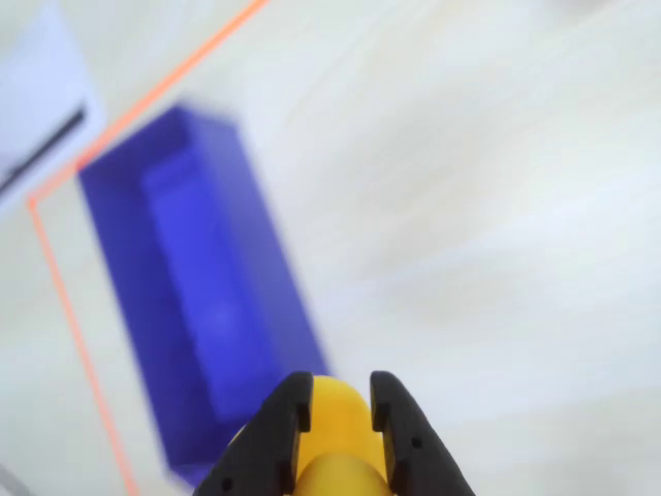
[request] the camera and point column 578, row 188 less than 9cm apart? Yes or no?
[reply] no
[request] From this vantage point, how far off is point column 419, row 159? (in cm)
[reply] 22.8cm
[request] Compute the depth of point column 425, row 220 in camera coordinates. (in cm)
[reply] 22.5cm
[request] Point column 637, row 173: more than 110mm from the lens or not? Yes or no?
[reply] yes
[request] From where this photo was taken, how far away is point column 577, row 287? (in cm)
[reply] 19.3cm
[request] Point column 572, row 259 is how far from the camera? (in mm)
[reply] 194mm
